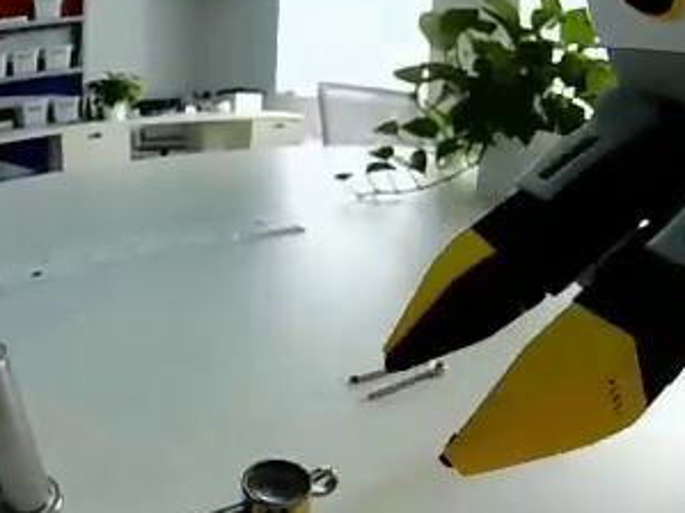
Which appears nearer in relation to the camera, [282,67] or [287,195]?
[287,195]

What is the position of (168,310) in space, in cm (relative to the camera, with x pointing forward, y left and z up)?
(29.0, 10.9, -3.2)

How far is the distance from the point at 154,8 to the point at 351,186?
203.71 inches

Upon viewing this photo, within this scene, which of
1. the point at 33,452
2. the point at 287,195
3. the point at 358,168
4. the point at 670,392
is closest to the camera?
the point at 33,452

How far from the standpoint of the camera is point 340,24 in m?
3.60

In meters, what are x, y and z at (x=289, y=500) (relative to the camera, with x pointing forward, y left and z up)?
(0.084, 0.009, -0.046)

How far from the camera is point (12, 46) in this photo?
12.271ft

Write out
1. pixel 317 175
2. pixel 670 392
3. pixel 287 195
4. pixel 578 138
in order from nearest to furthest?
pixel 578 138
pixel 670 392
pixel 287 195
pixel 317 175

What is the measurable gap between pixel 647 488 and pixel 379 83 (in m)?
3.52

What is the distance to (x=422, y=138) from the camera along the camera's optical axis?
2.245 ft

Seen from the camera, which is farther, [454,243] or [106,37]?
[106,37]

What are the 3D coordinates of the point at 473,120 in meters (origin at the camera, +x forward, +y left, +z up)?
(0.675, -0.192, 0.202)

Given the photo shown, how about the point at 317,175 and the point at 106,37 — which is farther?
the point at 106,37

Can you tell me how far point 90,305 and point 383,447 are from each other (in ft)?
0.70

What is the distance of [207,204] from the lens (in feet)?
1.85

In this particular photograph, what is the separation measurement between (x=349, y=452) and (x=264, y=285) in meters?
0.18

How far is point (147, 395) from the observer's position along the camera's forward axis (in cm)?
20.5

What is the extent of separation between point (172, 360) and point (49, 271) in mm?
188

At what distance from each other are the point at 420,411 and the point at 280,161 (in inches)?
30.63

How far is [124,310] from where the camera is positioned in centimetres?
28.4

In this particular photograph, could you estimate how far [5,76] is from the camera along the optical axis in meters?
3.70

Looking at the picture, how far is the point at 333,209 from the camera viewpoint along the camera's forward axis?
1.905 ft

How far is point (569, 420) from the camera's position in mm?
94
